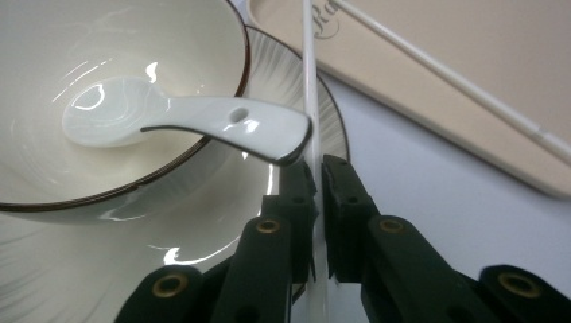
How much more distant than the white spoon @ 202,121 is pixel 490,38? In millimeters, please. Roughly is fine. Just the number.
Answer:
148
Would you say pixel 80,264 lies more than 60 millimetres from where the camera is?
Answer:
yes
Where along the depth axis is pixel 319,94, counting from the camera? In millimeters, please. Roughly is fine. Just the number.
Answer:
160
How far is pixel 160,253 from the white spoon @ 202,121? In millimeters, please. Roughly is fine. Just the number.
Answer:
86
